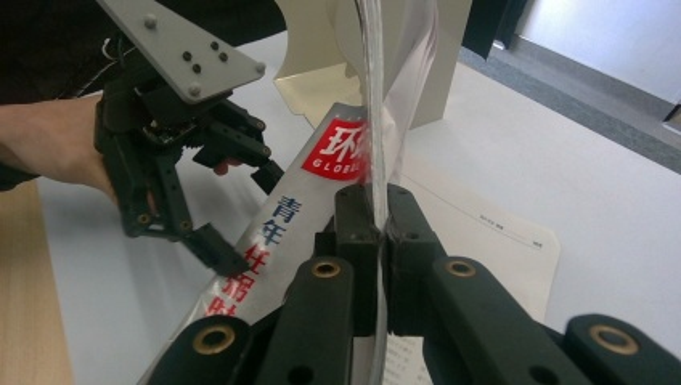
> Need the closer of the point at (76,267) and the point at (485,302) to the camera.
The point at (485,302).
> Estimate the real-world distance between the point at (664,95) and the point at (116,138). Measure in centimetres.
191.9 cm.
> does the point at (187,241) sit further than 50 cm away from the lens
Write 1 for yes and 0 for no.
0
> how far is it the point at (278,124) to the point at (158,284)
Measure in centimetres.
21.0 cm.
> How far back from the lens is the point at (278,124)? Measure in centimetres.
39.8 cm.
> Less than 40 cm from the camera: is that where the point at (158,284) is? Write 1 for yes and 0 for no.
1
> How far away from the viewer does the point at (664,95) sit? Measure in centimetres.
140.8 cm.
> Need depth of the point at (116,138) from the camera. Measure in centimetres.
19.1 cm.
